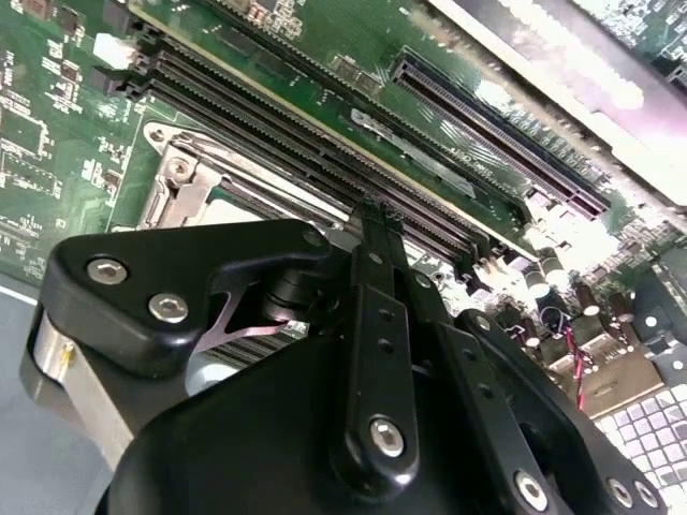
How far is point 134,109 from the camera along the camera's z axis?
0.149 meters

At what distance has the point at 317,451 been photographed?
0.207 feet

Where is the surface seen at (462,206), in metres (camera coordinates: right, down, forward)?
(0.036, -0.015, 0.128)

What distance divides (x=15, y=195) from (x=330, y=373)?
6.87 inches

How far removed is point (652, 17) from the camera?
116 mm

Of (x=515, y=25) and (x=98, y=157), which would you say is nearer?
(x=515, y=25)

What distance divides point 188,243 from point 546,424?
0.283 ft

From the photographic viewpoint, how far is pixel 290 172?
0.155 meters

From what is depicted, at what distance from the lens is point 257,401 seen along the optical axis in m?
0.066

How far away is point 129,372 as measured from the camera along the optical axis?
70 millimetres

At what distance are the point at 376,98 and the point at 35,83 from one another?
0.118 m

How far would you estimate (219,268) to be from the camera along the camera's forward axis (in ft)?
0.285

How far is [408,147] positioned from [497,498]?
10.0 centimetres

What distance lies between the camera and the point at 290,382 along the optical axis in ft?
0.238

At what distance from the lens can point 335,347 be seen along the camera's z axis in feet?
0.279

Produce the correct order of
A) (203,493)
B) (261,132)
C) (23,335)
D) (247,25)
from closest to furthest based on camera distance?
1. (203,493)
2. (247,25)
3. (261,132)
4. (23,335)

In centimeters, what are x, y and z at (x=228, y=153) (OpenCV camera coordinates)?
(-4.1, -3.7, 15.5)

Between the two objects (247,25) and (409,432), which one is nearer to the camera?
(409,432)

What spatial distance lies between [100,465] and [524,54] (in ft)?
0.706

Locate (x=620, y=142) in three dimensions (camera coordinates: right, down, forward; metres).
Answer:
(0.047, -0.019, 0.070)

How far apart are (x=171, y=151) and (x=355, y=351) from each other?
11.3cm

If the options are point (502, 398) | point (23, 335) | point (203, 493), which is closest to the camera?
point (203, 493)

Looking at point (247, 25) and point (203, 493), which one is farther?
point (247, 25)
